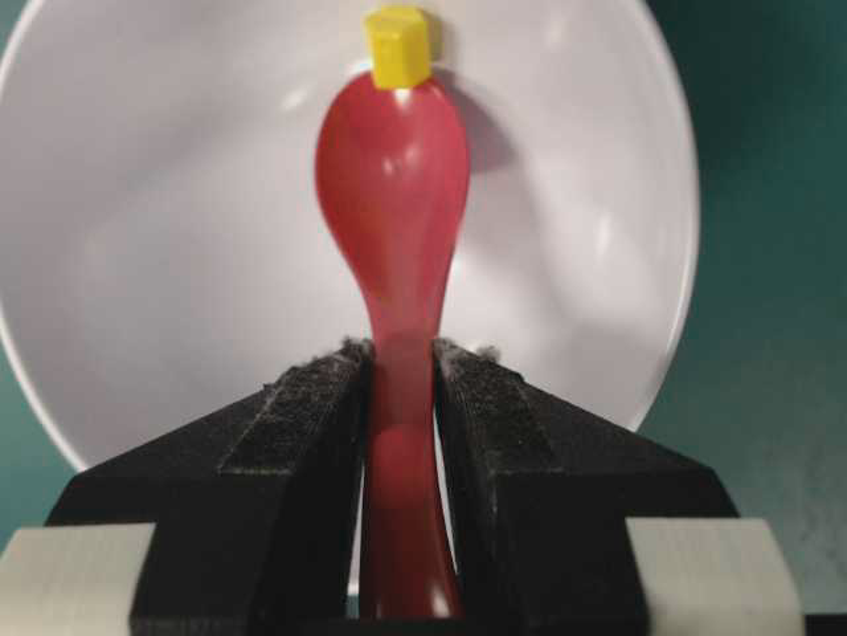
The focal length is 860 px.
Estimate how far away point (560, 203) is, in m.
0.21
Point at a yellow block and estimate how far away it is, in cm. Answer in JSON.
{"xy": [399, 29], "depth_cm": 18.4}
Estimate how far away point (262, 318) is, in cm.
24.5
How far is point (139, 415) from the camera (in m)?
0.22
